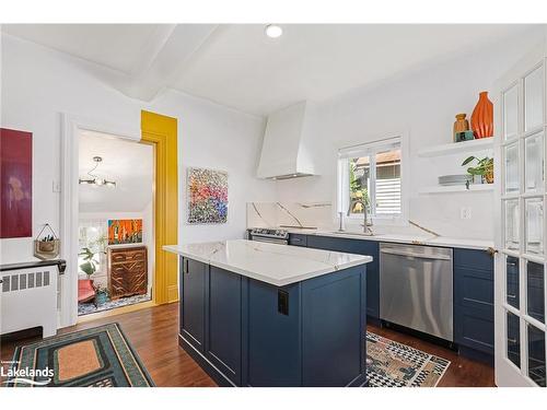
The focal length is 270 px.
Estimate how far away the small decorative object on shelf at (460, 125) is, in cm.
251.6
